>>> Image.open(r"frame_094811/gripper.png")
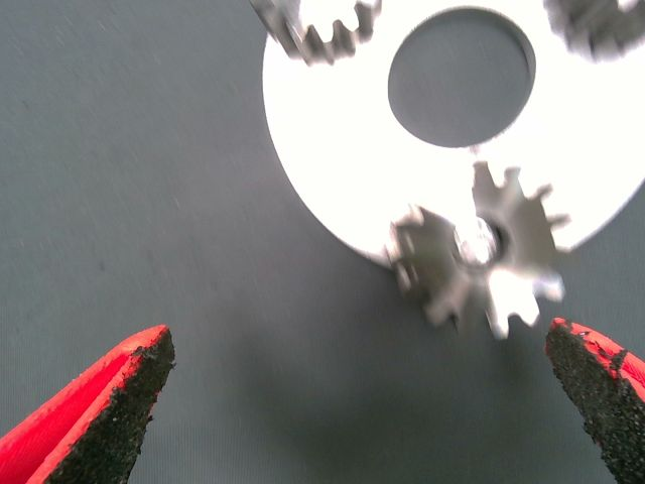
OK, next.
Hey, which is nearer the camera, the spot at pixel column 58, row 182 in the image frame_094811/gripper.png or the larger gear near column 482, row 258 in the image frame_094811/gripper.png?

The larger gear near column 482, row 258 in the image frame_094811/gripper.png.

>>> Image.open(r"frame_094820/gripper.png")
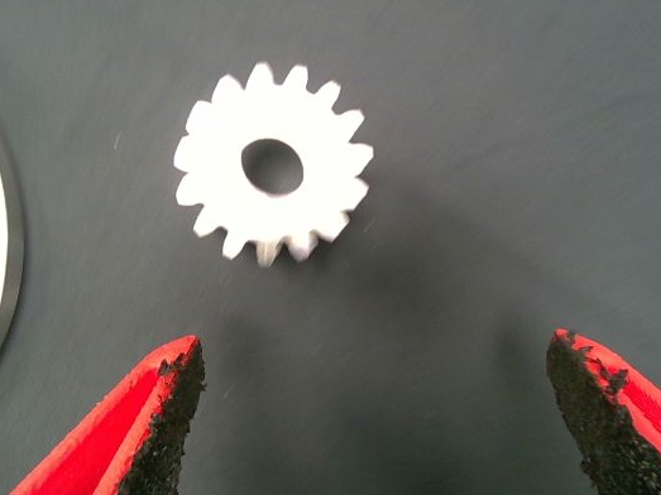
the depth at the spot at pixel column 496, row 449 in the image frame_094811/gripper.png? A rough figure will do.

6 inches.

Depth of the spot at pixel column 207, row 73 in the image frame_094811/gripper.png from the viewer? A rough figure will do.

6 inches.

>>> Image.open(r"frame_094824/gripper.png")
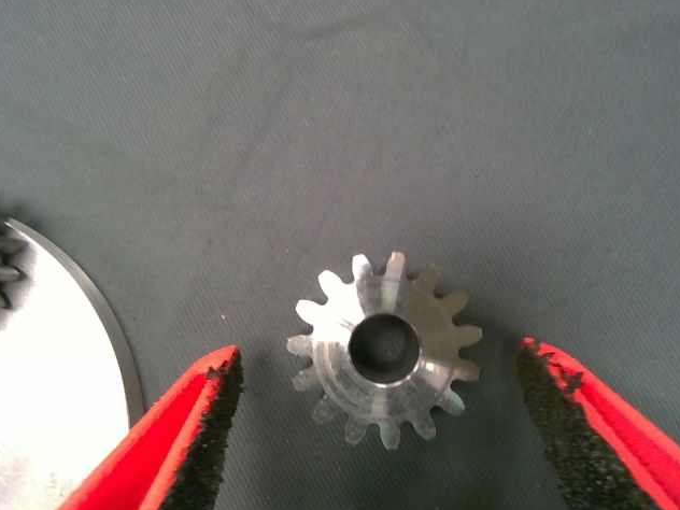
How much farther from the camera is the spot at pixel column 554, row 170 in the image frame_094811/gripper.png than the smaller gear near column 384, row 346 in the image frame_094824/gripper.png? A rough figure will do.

1 inch.

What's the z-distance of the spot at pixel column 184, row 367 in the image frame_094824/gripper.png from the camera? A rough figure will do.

4 inches.

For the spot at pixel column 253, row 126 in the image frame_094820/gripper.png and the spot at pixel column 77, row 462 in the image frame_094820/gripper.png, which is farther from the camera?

The spot at pixel column 253, row 126 in the image frame_094820/gripper.png.

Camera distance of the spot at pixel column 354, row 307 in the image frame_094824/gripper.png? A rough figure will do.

4 inches.

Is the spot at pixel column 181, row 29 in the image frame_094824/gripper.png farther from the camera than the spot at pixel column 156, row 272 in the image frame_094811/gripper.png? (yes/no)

No.

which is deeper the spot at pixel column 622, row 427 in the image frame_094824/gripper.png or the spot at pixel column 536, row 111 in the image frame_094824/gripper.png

The spot at pixel column 536, row 111 in the image frame_094824/gripper.png.

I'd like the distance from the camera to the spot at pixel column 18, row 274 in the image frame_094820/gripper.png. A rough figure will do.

5 inches.

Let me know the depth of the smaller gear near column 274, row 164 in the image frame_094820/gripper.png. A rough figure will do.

5 inches.

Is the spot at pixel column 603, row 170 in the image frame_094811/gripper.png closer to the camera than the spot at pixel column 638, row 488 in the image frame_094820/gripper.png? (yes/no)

No.

